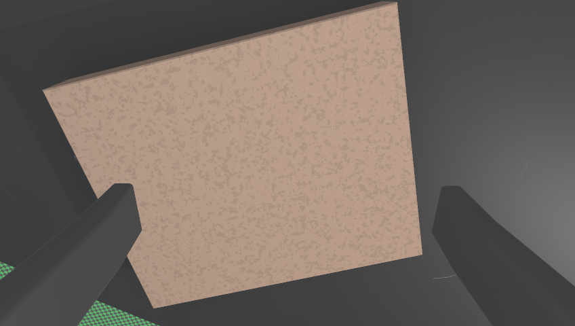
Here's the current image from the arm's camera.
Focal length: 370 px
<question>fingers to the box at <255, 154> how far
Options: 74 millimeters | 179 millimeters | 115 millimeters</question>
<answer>115 millimeters</answer>
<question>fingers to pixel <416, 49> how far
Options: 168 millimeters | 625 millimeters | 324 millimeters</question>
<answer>168 millimeters</answer>
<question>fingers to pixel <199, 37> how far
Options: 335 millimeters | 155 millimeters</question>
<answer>155 millimeters</answer>
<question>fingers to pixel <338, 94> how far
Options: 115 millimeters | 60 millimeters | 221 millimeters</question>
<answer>115 millimeters</answer>
